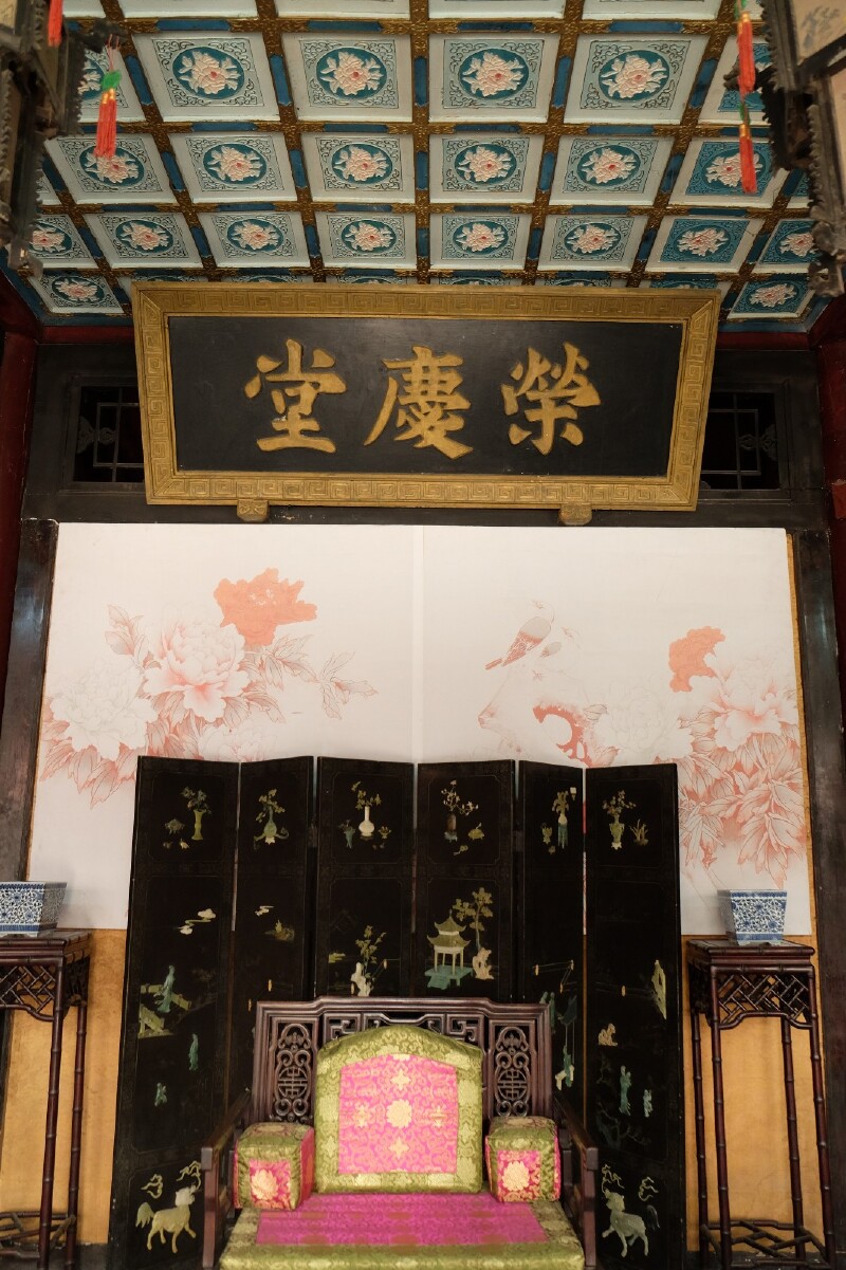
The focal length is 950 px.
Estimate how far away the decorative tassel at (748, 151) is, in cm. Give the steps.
Edge pixels: (744, 118), (749, 194)
Real size ≈ 18.2 cm
Apparent size = √((749 - 744)² + (194 - 118)²) = 76 px
Distance = focal length · real size / apparent size = 950 · 18.2 / 76 = 227.5 cm
